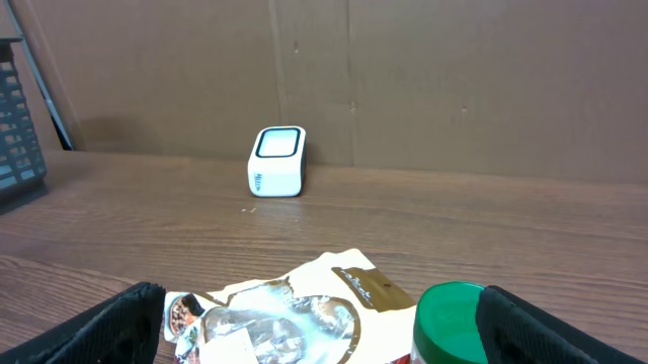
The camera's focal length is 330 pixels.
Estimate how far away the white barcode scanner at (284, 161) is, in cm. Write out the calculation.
True size ≈ 9.7 cm
Edges: (248, 161), (306, 161)
Size in the image = 306 − 248 = 58 px
Depth = focal length × true size ÷ size in the image = 330 × 9.7 ÷ 58 = 55.2 cm
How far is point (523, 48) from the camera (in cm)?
49.2
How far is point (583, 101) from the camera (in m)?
0.49
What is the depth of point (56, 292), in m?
0.38
